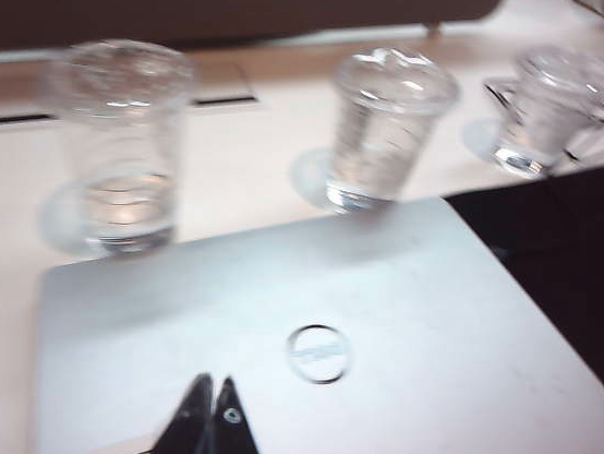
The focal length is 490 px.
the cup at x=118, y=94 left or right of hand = left
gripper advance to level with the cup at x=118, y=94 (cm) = 22
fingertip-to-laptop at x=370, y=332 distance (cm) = 25
